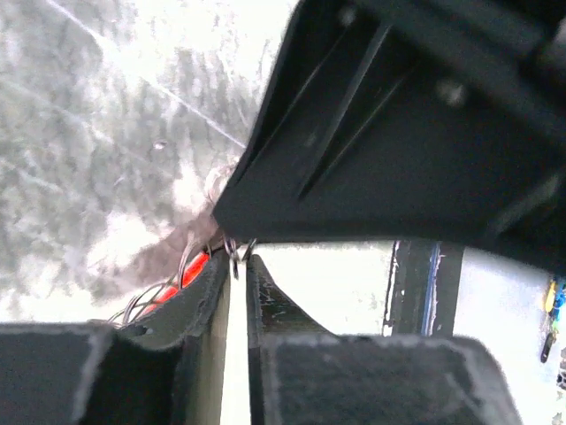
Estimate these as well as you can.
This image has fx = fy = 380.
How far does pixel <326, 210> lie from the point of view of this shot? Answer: 0.10 m
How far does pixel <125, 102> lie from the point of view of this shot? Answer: 0.19 m
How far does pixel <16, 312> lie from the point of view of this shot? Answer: 0.17 m
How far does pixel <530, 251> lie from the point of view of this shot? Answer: 0.07 m
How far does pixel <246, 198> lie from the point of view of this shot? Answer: 0.12 m
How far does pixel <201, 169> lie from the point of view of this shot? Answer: 0.22 m
